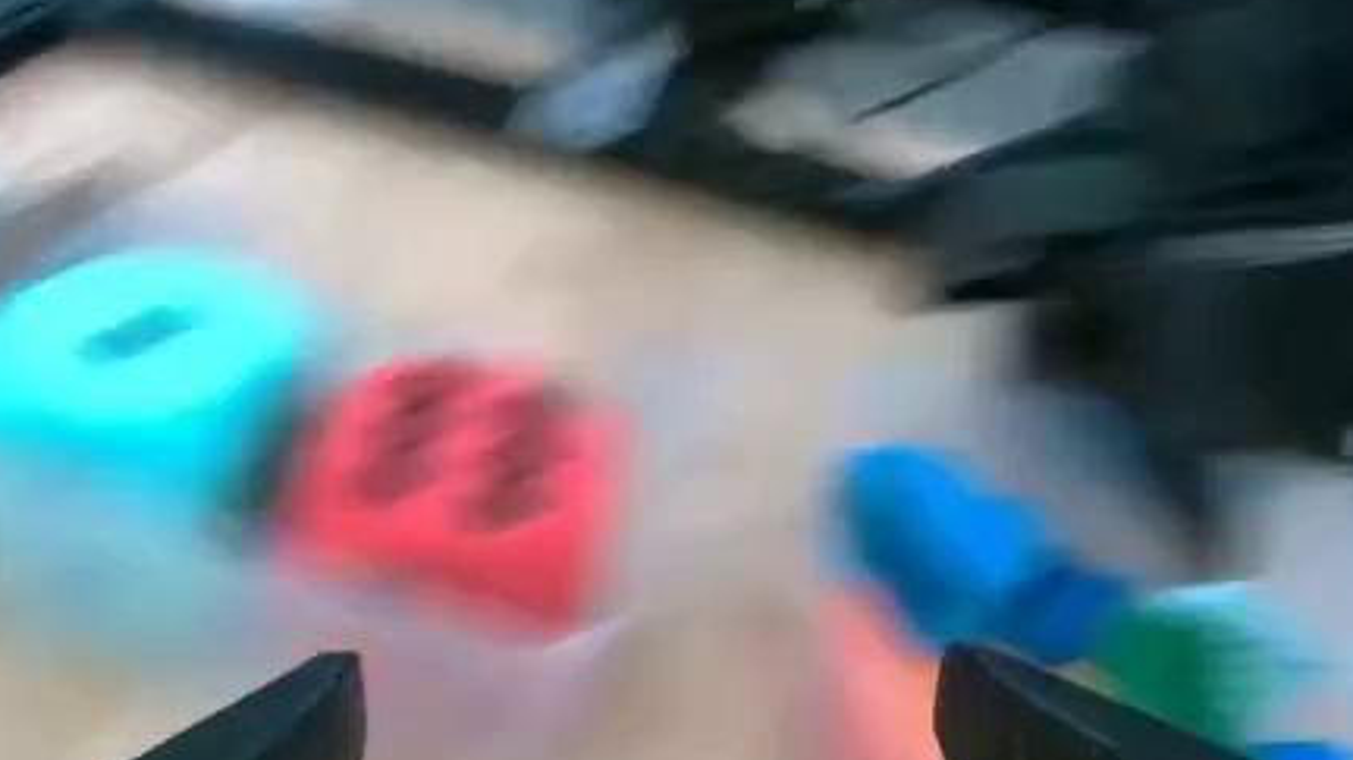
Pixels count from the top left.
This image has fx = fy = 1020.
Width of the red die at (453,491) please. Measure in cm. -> Around 8.3 cm, I'd say.
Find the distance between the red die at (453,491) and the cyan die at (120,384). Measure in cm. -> 9.0 cm
